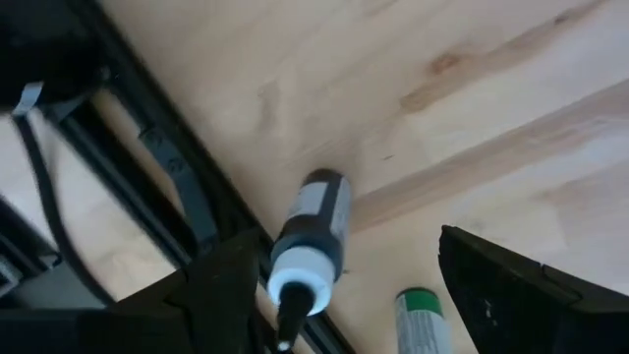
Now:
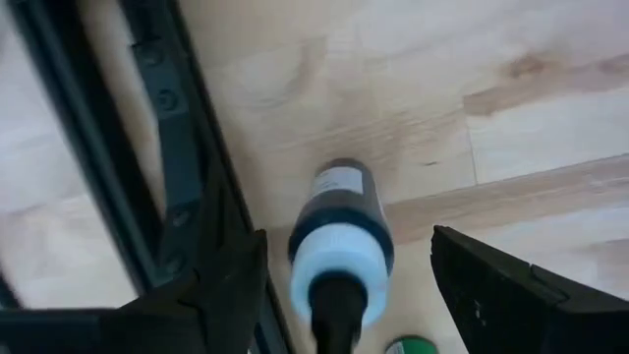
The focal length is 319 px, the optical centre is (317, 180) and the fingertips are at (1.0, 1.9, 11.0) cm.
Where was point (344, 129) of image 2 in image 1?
[313, 147]
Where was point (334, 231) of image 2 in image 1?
[294, 254]
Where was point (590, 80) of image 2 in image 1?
[505, 59]
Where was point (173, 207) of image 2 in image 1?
[201, 241]
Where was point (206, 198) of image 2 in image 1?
[220, 231]
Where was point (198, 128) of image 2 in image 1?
[202, 179]
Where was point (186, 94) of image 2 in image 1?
[185, 158]
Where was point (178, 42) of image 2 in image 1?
[169, 119]
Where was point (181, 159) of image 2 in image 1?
[197, 205]
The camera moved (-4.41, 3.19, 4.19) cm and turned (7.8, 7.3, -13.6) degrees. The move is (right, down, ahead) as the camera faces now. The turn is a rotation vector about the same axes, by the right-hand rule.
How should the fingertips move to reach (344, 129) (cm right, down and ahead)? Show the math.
Match in image 1: (313, 147)
Lens distortion: small
Without the rotation = (313, 147) rotated by (-7.8, -7.3, 13.6) degrees = (275, 185)
Parallax in x = 275 − 344 = -69 px
Pixels from centre = 275 − 317 = -42 px
Depth = (focal length × move right − pixels from centre × move ahead) ÷ parallax = (319 × (-4.41) − (-42) × 4.19) ÷ (-69) = (-1406.79 − (-175.98)) ÷ (-69) = -1230.81 ÷ (-69) = 17.8 cm
Right of the camera = (x − centre x) × depth ÷ focal length = (344 − 317) × 17.8 ÷ 319 = 1.5 cm
Down from the camera = (y − centre y) × depth ÷ focal length = (129 − 180) × 17.8 ÷ 319 = -2.8 cm
From the fingertips = (right, down, depth) − fingertips = (1.5, -2.8, 17.8) − (1.0, 1.9, 11.0) = (0.5, -4.7, 6.8) cm
Between the fingers? no
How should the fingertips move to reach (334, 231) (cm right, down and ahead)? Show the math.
Match in image 1: (294, 254)
Lens distortion: small
Without the rotation = (294, 254) rotated by (-7.8, -7.3, 13.6) degrees = (228, 290)
Parallax in x = 228 − 334 = -106 px
Pixels from centre = 228 − 317 = -89 px
Depth = (focal length × move right − pixels from centre × move ahead) ÷ parallax = (319 × (-4.41) − (-89) × 4.19) ÷ (-106) = (-1406.79 − (-372.91)) ÷ (-106) = -1033.88 ÷ (-106) = 9.8 cm
Right of the camera = (x − centre x) × depth ÷ focal length = (334 − 317) × 9.8 ÷ 319 = 0.5 cm
Down from the camera = (y − centre y) × depth ÷ focal length = (231 − 180) × 9.8 ÷ 319 = 1.6 cm
From the fingertips = (right, down, depth) − fingertips = (0.5, 1.6, 9.8) − (1.0, 1.9, 11.0) = (-0.5, -0.3, -1.2) cm
Between the fingers? yes
